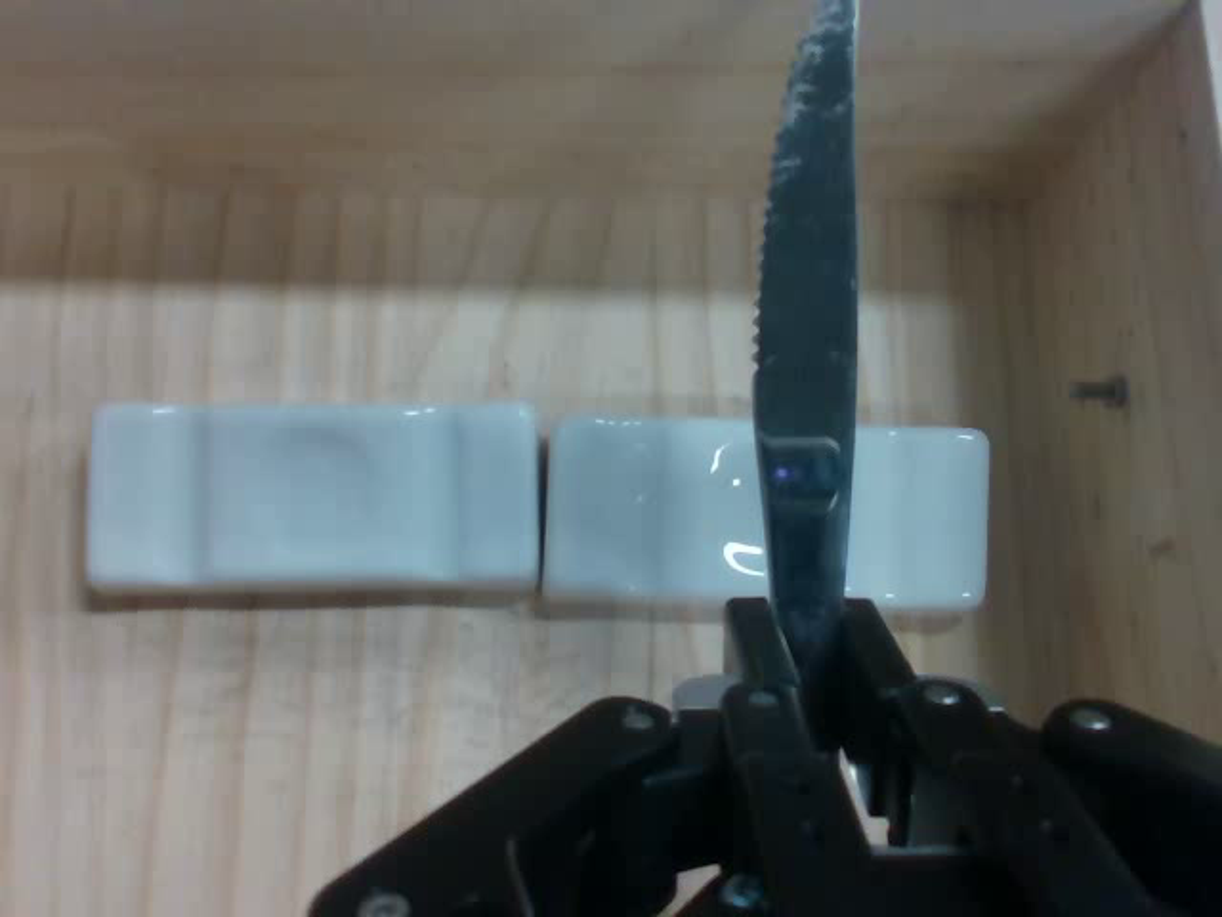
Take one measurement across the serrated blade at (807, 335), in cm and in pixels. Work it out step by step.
Real size: about 1.4 cm
Endpoints: (758, 335), (856, 335)
Size in pixels = 856 - 758 = 98 px
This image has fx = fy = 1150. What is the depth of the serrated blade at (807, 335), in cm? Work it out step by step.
Depth = focal length * real size / size in pixels = 1150 * 1.4 / 98 = 16.4 cm
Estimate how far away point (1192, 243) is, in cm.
24.0
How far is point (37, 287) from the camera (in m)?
0.31
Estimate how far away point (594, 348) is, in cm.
31.1
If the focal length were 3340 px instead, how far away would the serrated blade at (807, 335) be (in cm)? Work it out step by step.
Depth = focal length * real size / size in pixels = 3340 * 1.4 / 98 = 47.7 cm
